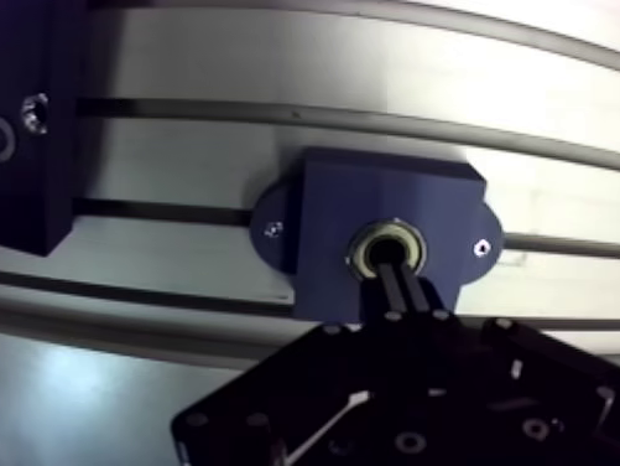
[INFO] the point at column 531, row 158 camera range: 8.1 inches
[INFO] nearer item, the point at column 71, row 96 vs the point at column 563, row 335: The point at column 71, row 96
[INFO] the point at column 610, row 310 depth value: 9.5 inches
